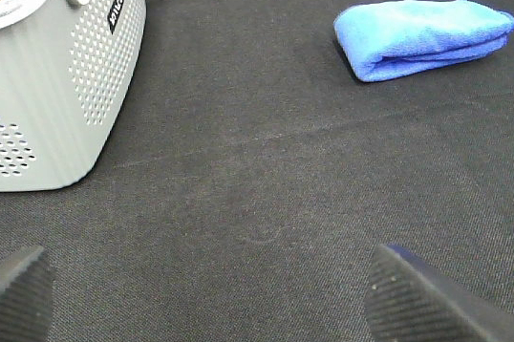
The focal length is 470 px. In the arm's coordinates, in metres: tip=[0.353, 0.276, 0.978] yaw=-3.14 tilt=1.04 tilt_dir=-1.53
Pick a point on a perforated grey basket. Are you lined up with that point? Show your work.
Perforated grey basket: at (49, 110)
Spot straight below the gripper: below the image
Error right in the image ≈ -0.124 m
Error up in the image ≈ 0.193 m
Image right, in the arm's axes = (cos(yaw), sin(yaw)) = (cos(-3.14), sin(-3.14)) = (-1.000, -0.002)
Image up, in the arm's axes = (-sin(yaw), cos(yaw)) = (0.002, -1.000)
Move = error right × image right + error up × image up = -0.124 × (-1.000, -0.002) + 0.193 × (0.002, -1.000) = (0.124, -0.193) m
Goal = tip + move = (0.353, 0.276) + (0.124, -0.193) = (0.477, 0.083) m
Distance to move = √(0.124² + (-0.193)²) = 0.229 m
Lined up (within 0.02 m)? 0.229 ≥ 0.02, so no
